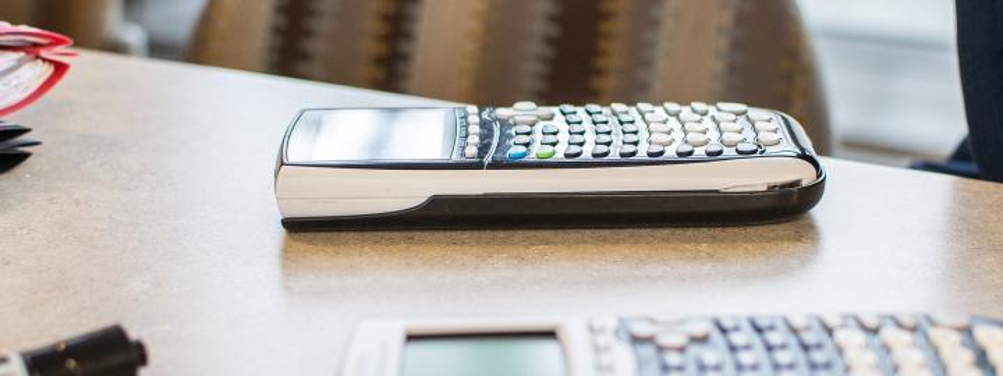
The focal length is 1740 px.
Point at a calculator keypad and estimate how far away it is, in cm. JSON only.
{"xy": [638, 130], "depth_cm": 62.6}
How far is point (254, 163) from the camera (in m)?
0.675
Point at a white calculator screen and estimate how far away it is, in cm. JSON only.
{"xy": [372, 135], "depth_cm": 62.9}
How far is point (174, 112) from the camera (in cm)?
74.2
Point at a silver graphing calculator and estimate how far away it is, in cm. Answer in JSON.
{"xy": [546, 165], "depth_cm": 59.6}
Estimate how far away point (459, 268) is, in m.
0.581
